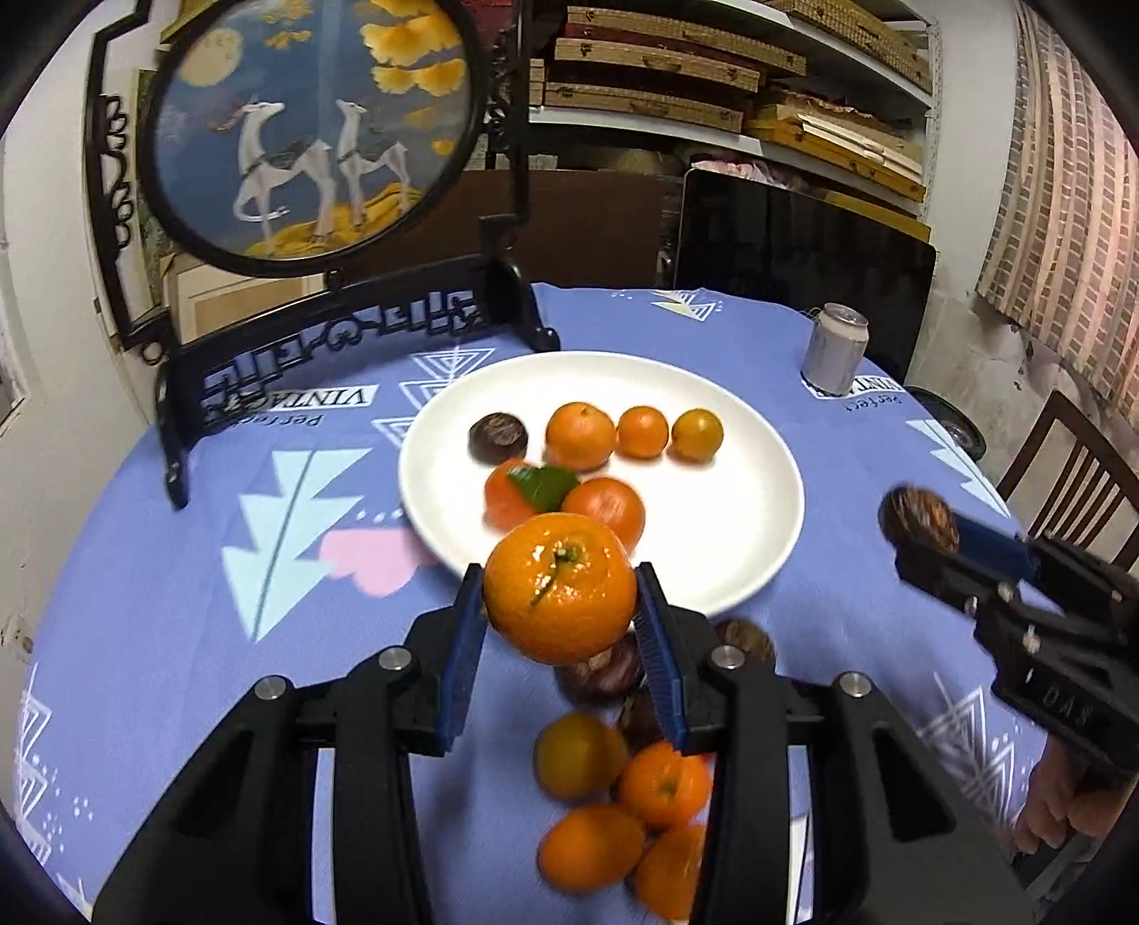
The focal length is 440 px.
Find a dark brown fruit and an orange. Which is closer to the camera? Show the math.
Dark brown fruit: at (500, 438), depth ~ 28.1 cm
Orange: at (559, 583), depth ~ 10.1 cm
Depths: 10.1 < 28.1
Closer: orange
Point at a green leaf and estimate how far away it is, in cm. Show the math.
Location: (543, 486)
Edges: (528, 466), (562, 500)
Size in the image = sqrt((562 - 528)**2 + (500 - 466)**2) = 48 px
Physical size ~ 2.5 cm
Depth = focal length * physical size / size in the image = 440 * 2.5 / 48 = 22.9 cm
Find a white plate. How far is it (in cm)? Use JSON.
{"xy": [721, 525], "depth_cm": 26.2}
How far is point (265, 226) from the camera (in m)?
0.250
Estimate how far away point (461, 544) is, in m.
0.227
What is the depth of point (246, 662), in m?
0.171
